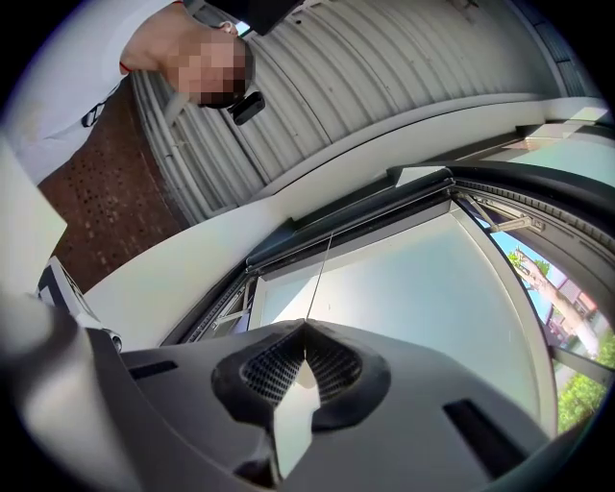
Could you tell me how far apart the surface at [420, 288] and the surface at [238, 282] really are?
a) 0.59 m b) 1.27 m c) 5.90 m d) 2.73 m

a

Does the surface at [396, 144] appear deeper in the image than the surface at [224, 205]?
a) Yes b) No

b

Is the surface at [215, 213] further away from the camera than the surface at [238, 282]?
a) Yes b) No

a

